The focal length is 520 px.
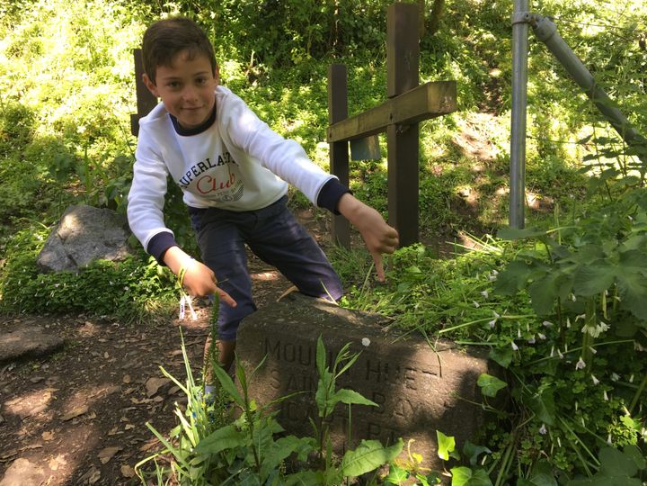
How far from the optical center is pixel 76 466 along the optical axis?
6.95ft

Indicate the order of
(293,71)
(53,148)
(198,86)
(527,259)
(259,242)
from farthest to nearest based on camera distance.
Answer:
(293,71) → (53,148) → (259,242) → (198,86) → (527,259)

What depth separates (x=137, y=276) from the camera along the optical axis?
3.80 metres

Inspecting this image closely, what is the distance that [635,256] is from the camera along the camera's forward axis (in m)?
1.20

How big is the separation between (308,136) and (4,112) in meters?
4.26

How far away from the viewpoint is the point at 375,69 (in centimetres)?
784

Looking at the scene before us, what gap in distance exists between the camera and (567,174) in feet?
18.4

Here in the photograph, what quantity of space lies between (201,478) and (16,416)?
4.68ft

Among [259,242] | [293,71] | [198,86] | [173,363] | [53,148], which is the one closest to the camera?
[198,86]

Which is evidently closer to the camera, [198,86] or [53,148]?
[198,86]

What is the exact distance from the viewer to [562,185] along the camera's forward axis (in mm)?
5543

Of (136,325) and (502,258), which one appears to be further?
(136,325)

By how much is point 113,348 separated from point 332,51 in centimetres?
644

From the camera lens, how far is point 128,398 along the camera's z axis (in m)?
2.65

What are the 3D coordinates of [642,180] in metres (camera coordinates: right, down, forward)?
(1.28, -0.25, 2.07)

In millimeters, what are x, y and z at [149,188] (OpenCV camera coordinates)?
(-734, -229, 2178)

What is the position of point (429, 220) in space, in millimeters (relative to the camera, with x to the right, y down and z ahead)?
(1053, -228, 5145)

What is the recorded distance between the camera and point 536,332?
158 cm

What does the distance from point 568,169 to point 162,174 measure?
4761mm

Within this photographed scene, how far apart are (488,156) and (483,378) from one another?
16.5 feet

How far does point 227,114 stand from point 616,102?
64.0 inches

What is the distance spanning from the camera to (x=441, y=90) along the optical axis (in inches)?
79.3

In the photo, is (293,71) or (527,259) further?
(293,71)
